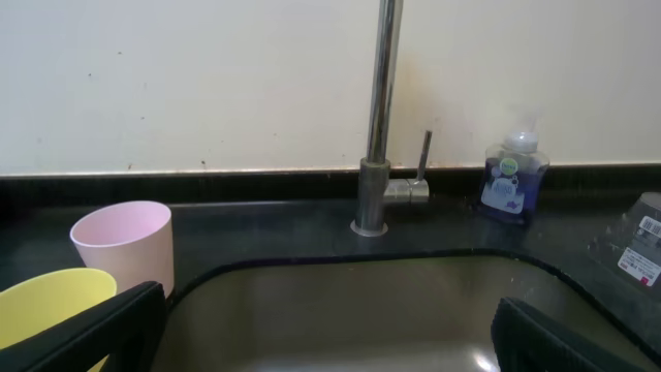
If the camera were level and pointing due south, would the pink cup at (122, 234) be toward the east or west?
east

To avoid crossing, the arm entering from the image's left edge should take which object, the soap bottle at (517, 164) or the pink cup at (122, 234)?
the pink cup

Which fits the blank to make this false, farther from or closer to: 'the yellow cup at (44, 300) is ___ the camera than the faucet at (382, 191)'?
farther from

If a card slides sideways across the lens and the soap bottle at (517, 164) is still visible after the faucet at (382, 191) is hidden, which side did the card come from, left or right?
left

